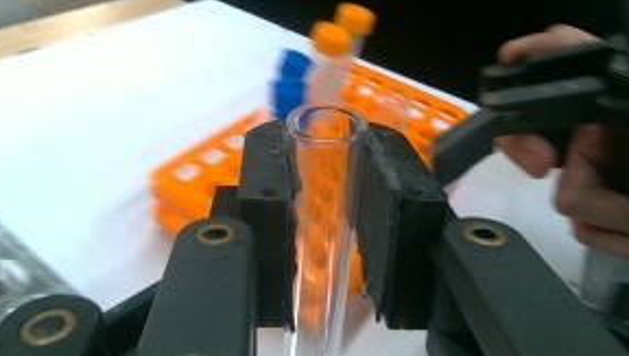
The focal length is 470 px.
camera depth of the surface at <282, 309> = 3.4 inches
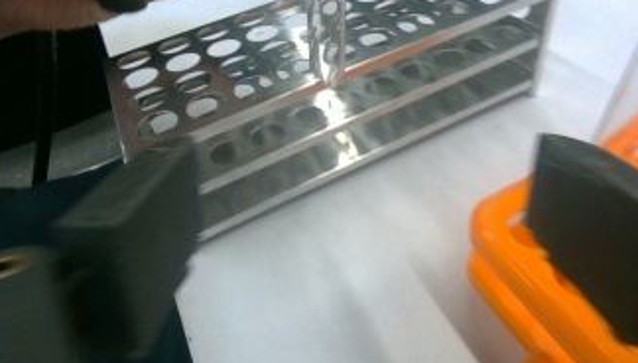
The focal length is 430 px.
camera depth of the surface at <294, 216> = 9.4 inches
